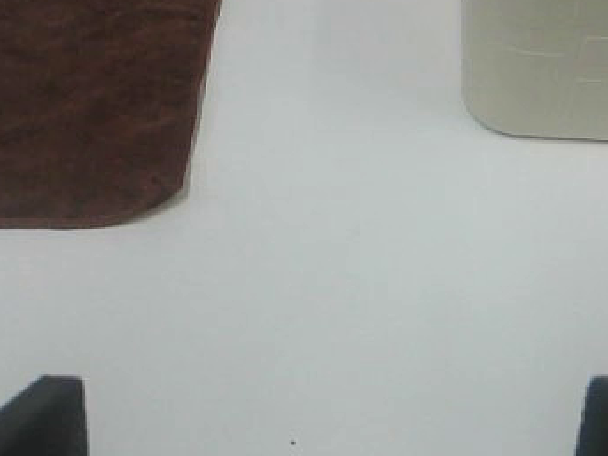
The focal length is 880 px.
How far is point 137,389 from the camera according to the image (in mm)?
372

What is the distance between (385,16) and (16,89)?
0.194 metres

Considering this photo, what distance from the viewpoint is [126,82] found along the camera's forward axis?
443mm

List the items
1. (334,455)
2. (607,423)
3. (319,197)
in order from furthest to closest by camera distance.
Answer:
(319,197), (334,455), (607,423)

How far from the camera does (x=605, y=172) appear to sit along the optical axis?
0.415 m

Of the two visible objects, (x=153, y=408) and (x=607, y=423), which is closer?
(x=607, y=423)

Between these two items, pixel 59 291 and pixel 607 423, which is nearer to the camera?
pixel 607 423

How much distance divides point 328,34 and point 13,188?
0.179m

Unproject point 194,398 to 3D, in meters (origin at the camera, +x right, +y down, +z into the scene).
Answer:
(-0.045, 0.070, 0.370)

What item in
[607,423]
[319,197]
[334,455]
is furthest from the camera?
[319,197]

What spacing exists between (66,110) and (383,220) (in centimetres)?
16.3

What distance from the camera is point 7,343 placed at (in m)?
0.391

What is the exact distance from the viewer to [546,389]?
35.4cm

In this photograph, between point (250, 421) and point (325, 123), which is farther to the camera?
point (325, 123)

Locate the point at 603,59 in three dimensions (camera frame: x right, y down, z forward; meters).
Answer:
(0.127, -0.071, 0.372)

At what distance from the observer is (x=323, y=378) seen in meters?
0.366

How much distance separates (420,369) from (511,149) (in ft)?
0.407

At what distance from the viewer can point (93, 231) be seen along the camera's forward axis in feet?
1.346

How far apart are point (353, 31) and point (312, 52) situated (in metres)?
0.026

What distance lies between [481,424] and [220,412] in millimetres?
105

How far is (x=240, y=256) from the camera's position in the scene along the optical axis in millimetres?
399

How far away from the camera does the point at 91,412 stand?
0.361m

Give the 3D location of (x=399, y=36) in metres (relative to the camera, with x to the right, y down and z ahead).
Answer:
(0.051, -0.102, 0.469)
